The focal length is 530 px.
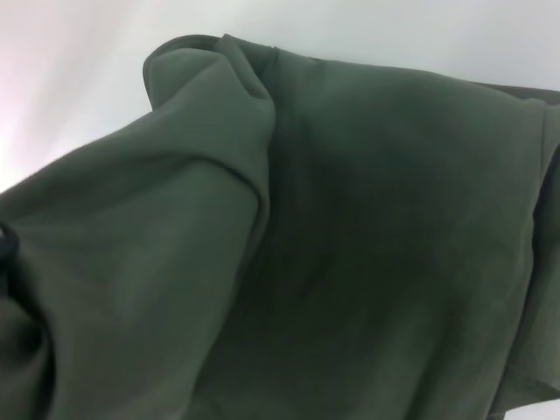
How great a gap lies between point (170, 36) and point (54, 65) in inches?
6.19

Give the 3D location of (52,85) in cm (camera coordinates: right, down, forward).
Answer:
(-21.7, -11.8, 50.1)

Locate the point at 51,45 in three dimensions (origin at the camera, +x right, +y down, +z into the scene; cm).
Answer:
(-22.7, -16.1, 51.9)

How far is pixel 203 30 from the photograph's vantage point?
1.307 ft

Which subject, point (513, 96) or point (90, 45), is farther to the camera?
point (90, 45)

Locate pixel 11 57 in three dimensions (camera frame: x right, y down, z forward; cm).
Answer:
(-28.3, -16.0, 55.4)

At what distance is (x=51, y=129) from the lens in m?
0.485

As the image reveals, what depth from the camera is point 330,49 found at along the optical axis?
33.7 cm

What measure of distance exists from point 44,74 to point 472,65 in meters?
0.405

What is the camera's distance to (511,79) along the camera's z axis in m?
0.276

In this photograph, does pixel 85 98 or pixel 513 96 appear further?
pixel 85 98

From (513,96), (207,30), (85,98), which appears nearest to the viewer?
(513,96)

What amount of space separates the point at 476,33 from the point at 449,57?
0.018 meters

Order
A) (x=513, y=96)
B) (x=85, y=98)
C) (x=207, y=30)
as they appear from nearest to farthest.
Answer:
(x=513, y=96) < (x=207, y=30) < (x=85, y=98)

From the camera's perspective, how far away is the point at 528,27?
27.7cm

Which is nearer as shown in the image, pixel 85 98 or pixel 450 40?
pixel 450 40

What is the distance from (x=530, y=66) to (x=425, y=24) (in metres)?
0.066

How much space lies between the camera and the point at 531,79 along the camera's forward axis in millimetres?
270

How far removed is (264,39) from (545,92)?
185mm

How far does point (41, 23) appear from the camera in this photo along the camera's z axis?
0.540 metres

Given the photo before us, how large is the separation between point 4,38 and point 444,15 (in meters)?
0.479

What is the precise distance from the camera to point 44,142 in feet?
1.587

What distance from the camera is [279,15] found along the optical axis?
365 millimetres
